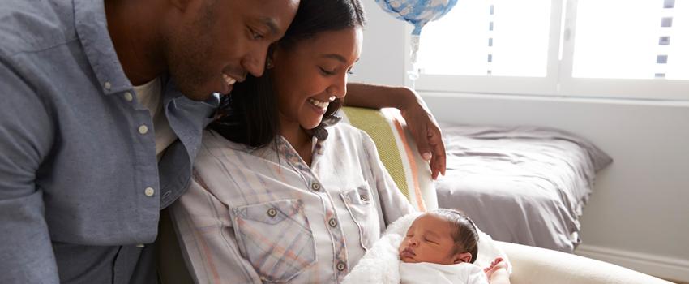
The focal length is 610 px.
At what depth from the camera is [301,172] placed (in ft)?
4.19

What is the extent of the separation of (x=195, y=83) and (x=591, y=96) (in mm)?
2775

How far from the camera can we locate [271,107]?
125cm

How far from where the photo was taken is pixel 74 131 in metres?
0.91

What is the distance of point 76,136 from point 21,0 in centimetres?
21

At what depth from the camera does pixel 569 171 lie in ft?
8.92

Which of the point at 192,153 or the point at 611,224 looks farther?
the point at 611,224

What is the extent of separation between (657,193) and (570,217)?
40.9 inches

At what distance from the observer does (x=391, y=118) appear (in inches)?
65.4

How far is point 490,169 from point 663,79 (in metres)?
1.19

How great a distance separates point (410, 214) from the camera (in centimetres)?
142

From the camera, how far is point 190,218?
1.15m

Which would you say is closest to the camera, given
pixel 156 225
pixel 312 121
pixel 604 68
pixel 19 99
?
pixel 19 99

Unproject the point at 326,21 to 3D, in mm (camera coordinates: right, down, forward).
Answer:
(-36, -236, 1188)

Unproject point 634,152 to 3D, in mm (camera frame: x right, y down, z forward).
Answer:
(1512, 53, 3162)

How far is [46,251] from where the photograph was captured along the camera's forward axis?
89 cm

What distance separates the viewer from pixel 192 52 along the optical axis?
103 centimetres

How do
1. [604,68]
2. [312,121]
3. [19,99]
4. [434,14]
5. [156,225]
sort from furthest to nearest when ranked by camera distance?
1. [604,68]
2. [434,14]
3. [312,121]
4. [156,225]
5. [19,99]

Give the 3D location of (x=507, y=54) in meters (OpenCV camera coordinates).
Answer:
(0.96, -0.51, 3.57)

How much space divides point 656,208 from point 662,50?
0.82 meters

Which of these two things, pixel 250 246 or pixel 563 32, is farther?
pixel 563 32

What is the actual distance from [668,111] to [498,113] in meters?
0.88

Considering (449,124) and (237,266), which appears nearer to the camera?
(237,266)
